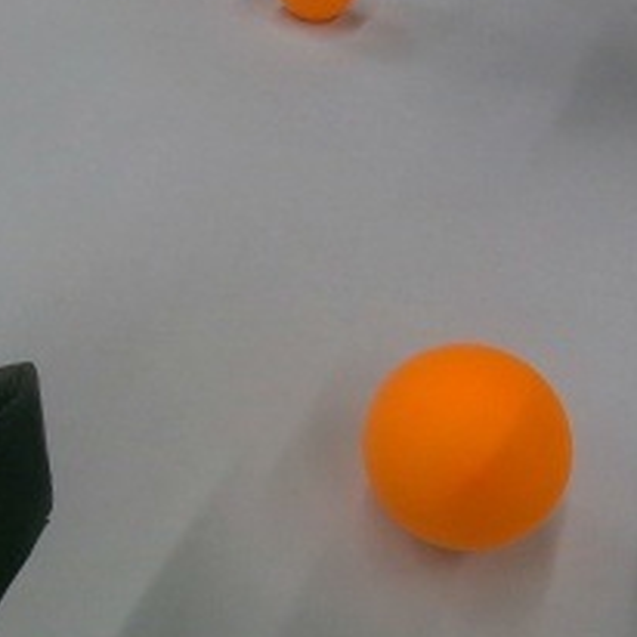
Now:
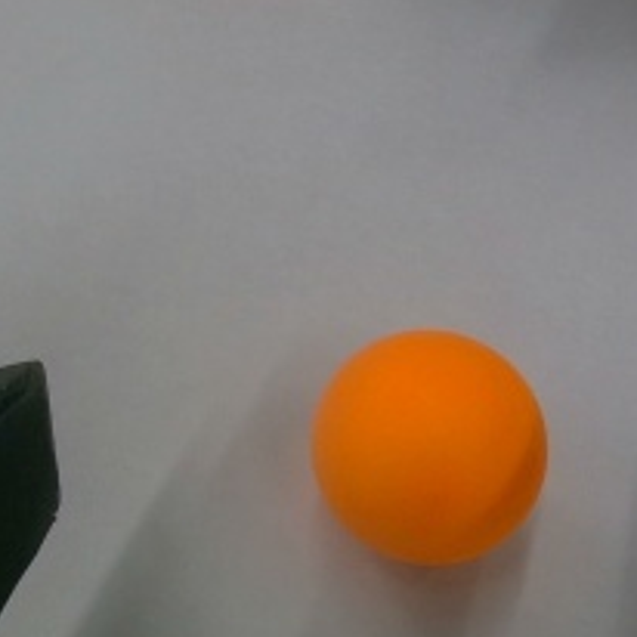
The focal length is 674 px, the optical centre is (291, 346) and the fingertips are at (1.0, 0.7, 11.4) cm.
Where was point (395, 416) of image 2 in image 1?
[437, 416]
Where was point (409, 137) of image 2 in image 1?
[439, 187]
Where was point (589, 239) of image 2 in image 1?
[606, 279]
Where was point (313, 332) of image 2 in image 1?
[356, 355]
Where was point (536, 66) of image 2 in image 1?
[553, 130]
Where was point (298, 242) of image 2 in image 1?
[339, 276]
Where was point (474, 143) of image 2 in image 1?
[498, 194]
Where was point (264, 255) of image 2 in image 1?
[307, 286]
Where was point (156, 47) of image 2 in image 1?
[204, 106]
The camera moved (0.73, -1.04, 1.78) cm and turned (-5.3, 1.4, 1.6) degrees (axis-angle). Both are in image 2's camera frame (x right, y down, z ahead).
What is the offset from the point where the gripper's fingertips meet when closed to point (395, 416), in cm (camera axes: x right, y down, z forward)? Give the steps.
Same point in image 1: (437, 416)
Lens distortion: small
Corrected for the turn = (437, 416) rotated by (5.3, -1.4, -1.6) degrees = (420, 349)
Shift in y = 349 - 416 = -67 px
Pixels from centre = 349 - 346 = 3 px
Depth = (focal length × move down - pixels from centre × move ahead) / shift = (674 × (-1.04) - 3 × 1.78) / (-67) = (-700.96 - 5.34) / (-67) = -706.3 / (-67) = 10.5 cm
Right of the camera = (x - centre x) × depth / focal length = (395 - 291) × 10.5 / 674 = 1.6 cm
Down from the camera = (y - centre y) × depth / focal length = (416 - 346) × 10.5 / 674 = 1.1 cm
Offset = (right, down, depth) - fingertips = (1.6, 1.1, 10.5) - (1.0, 0.7, 11.4) = (0.6, 0.4, -0.9) cm
Would closing now pinch that exact spot? yes
